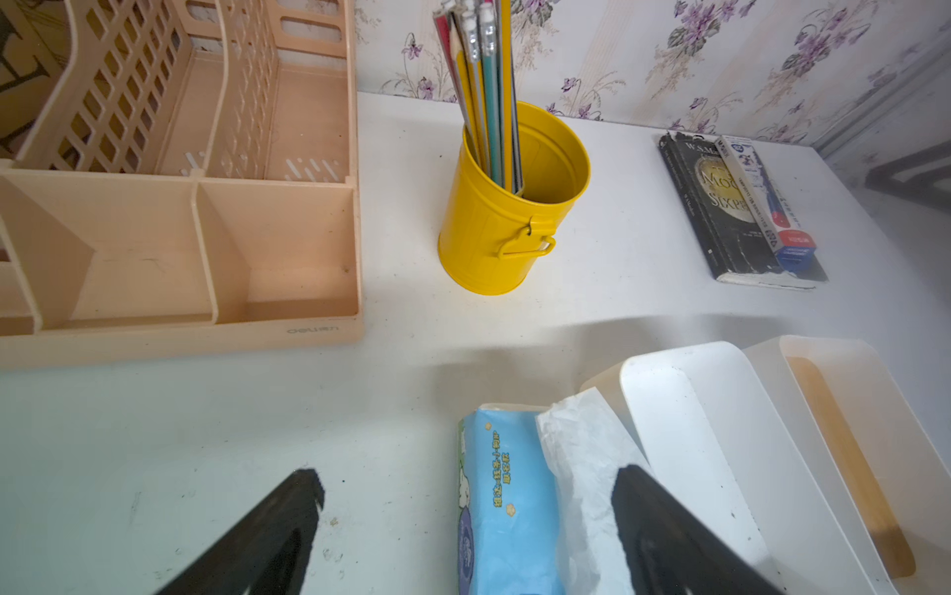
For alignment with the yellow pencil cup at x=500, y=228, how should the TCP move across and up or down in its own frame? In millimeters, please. The in-plane displacement from the gripper axis to the yellow pencil cup at x=500, y=228 amounts to 21 mm to the right and 23 mm up.
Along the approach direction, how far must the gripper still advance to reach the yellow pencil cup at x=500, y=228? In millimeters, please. The yellow pencil cup at x=500, y=228 lies ahead of the gripper tips, along the gripper axis, by 159 mm.
